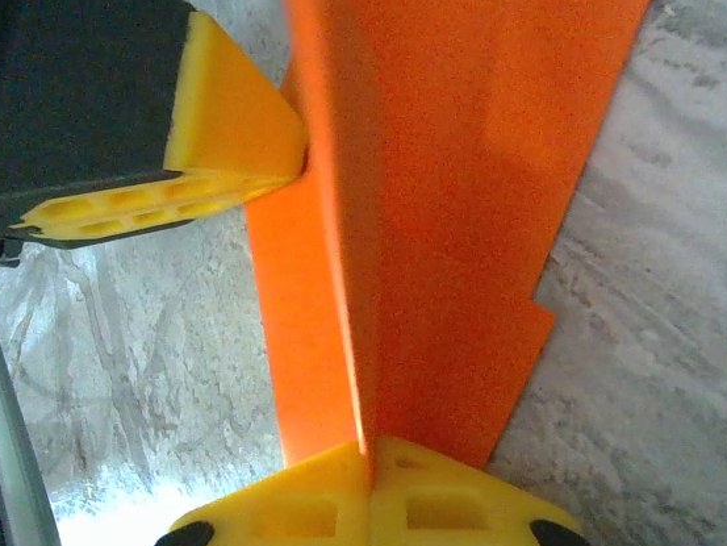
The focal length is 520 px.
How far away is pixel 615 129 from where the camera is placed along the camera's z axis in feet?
0.269

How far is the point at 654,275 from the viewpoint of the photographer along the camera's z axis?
75mm

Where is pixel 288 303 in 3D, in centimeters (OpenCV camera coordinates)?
(-1.8, 0.7, 12.5)

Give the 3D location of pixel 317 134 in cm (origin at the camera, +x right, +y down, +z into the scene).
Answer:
(-1.1, -3.4, 12.8)

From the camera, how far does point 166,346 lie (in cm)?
16.6

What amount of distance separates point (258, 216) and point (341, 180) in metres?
0.047

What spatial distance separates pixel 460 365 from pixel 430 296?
0.013 m

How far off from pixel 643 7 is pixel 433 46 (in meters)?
0.035

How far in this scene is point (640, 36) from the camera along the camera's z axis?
82mm

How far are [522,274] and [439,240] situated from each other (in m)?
0.016

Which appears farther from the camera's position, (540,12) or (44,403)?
(44,403)

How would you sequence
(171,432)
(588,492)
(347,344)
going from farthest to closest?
(171,432) > (347,344) > (588,492)

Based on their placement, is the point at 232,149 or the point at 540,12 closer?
the point at 540,12

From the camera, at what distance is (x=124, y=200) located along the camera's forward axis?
0.110m

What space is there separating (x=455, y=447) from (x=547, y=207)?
0.043 m

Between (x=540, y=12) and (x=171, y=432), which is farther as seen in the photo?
(x=171, y=432)

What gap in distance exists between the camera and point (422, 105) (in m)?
0.096

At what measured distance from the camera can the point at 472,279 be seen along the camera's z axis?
3.47 inches

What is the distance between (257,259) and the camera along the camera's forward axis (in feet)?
0.449

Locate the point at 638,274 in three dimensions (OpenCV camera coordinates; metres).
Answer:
(0.041, 0.000, 0.077)

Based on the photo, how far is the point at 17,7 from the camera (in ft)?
0.307

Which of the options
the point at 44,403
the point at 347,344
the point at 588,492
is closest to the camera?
the point at 588,492

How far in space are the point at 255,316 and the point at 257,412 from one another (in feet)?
0.081
